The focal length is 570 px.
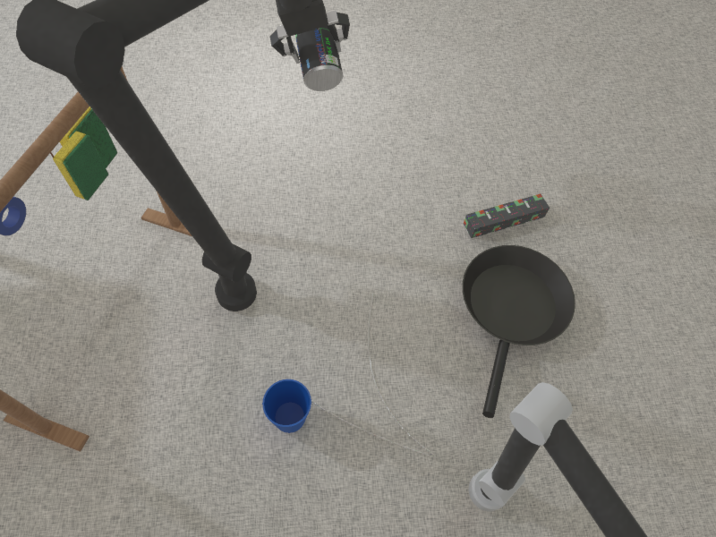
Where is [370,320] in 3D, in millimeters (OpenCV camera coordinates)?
(25, 110, 1201)

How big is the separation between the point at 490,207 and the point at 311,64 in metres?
0.576

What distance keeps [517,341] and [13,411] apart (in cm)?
93.4

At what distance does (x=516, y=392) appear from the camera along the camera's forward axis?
1.141 m

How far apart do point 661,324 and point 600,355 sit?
169mm

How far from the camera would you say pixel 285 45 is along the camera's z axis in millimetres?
1033

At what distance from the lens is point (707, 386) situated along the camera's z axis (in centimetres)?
116.8

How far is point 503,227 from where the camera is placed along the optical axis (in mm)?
1333

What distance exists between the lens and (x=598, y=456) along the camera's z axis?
42.73 inches

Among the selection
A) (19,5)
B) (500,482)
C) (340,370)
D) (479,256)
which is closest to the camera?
(500,482)

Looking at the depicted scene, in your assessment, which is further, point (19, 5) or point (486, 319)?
point (19, 5)

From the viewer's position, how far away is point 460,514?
1021mm

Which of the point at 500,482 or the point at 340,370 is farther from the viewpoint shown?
the point at 340,370

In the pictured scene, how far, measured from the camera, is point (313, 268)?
126.2 cm

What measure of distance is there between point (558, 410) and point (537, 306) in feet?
1.880

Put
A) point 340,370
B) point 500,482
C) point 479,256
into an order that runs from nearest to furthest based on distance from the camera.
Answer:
point 500,482, point 340,370, point 479,256

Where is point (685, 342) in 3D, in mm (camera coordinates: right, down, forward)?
(698, 158, 1215)

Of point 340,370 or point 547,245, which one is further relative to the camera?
point 547,245

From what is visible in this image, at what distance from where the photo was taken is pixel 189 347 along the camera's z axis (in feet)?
3.788

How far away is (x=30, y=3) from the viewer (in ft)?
1.741

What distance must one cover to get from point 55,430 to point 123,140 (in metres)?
0.652

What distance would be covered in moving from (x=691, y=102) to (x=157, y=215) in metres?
1.460

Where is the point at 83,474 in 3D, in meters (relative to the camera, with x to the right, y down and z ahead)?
(-0.493, 0.371, 1.023)
